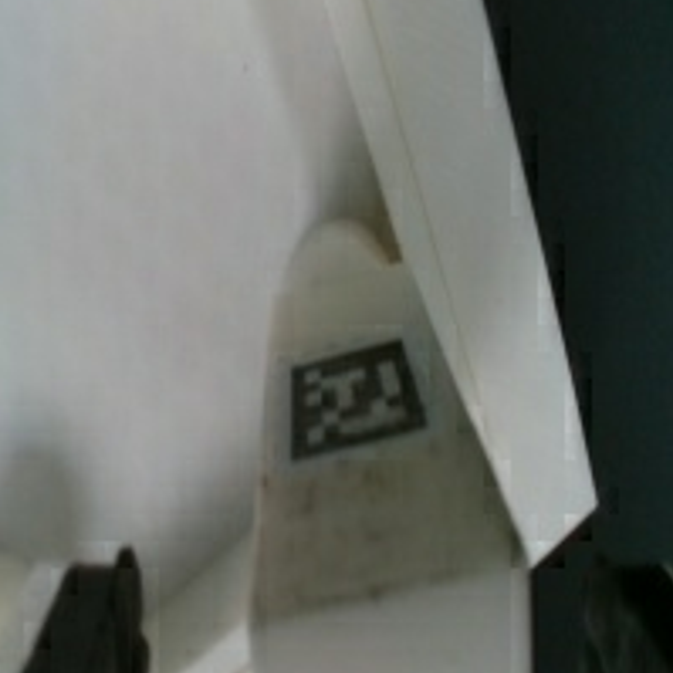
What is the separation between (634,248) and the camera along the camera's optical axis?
14.8 cm

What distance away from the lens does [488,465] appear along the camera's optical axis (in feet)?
0.230

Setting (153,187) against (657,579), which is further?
(153,187)

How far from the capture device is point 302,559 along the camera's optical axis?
6.4 centimetres

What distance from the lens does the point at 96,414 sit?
14.3 centimetres

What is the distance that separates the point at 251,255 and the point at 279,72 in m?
0.027

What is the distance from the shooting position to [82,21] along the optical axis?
12.4cm

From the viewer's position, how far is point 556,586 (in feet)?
0.552

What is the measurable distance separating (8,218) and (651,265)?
169mm

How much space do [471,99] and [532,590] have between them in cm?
9.8

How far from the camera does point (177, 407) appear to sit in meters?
0.144

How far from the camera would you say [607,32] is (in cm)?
13.6

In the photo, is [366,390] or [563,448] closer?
[366,390]

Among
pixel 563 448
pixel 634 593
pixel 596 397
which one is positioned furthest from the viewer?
pixel 596 397

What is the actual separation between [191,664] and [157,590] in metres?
0.029

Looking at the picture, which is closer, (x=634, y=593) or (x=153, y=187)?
(x=634, y=593)

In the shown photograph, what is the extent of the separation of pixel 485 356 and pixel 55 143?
4.18 inches

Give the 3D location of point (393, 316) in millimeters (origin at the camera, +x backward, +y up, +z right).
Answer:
(-103, 2, 11)

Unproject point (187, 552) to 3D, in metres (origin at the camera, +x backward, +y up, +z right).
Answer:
(-0.153, -0.035, -0.043)

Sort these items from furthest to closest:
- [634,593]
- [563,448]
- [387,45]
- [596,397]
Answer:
[596,397] > [563,448] > [387,45] > [634,593]

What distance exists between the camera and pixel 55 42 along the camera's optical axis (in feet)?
0.409

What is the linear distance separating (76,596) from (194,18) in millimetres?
82

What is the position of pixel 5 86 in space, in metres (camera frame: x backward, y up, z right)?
(-0.126, 0.034, -0.079)
